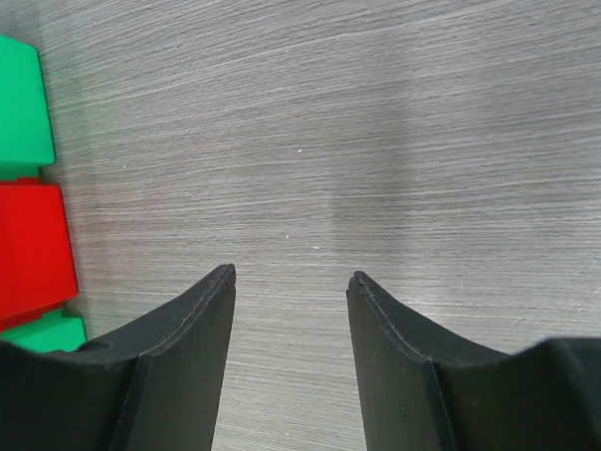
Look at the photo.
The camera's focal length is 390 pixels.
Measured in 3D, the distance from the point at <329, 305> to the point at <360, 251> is forty-two millimetres.
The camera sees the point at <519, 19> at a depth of two hundred one millimetres.
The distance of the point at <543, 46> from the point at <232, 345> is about two hundred sixty-nine millimetres.
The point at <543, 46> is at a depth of one hundred ninety-nine millimetres.
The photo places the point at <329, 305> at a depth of two hundred fifty-eight millimetres.
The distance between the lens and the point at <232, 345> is two hundred ninety-one millimetres.
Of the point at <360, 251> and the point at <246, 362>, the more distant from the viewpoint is the point at <246, 362>.
